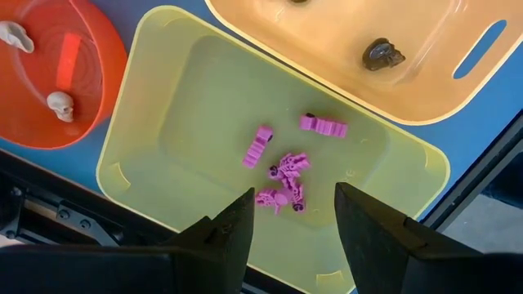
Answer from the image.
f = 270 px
<question>Can you confirm the jaws are lined up with the yellow tray near (206, 89) to within 5 cm?
(A) No (B) Yes</question>
<answer>A</answer>
<question>Could you tell me how far to the left or right the cream skull near (60, 103) is from the fingers?
(A) left by 17 cm (B) right by 17 cm</question>
<answer>A</answer>
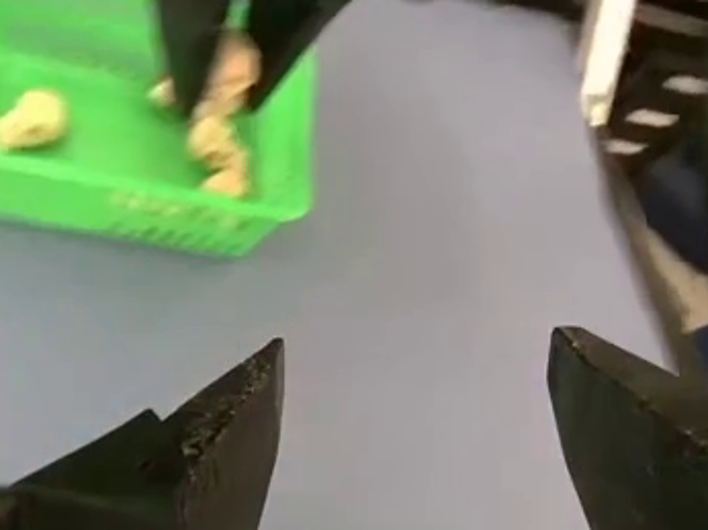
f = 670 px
<question>Could you tell me how far to the left or right the green basket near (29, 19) is from the fingers?
(A) left by 15 cm (B) right by 15 cm</question>
<answer>A</answer>
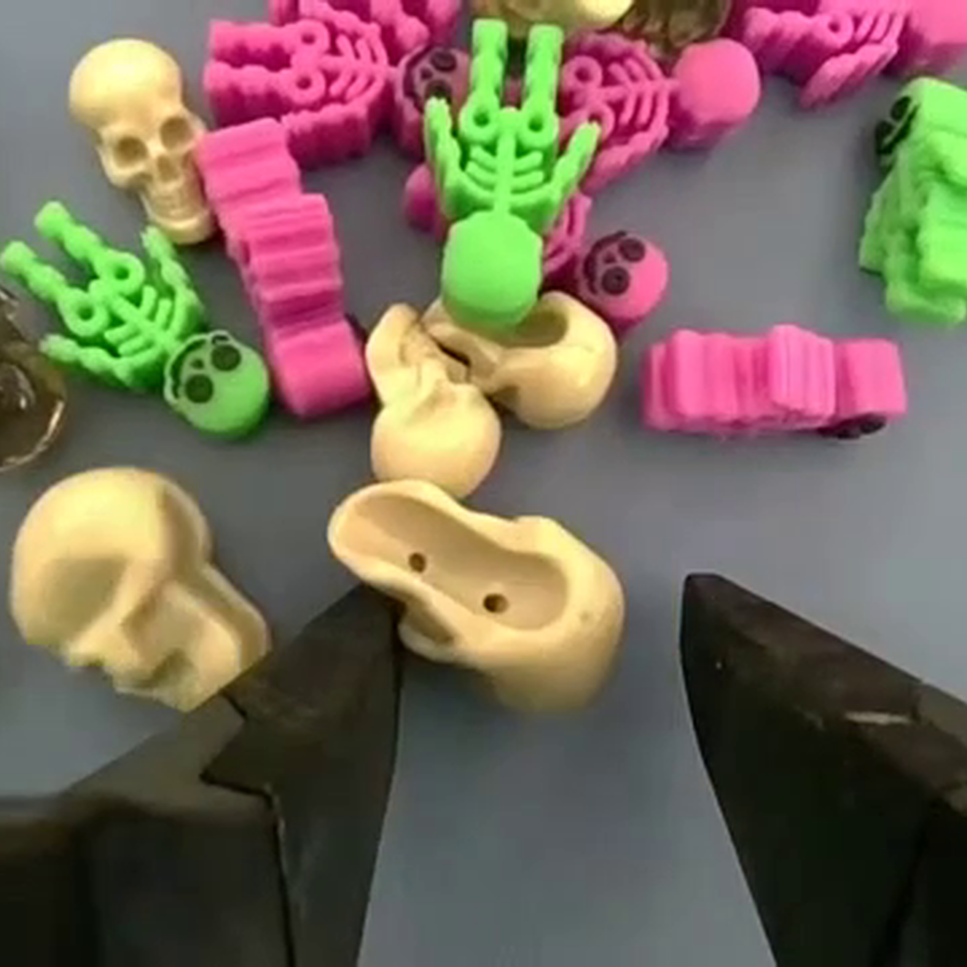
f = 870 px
<question>Could you tell me how far to the left or right the smaller cream skull near (124, 81) is from the fingers?
(A) left by 5 cm (B) right by 5 cm</question>
<answer>A</answer>
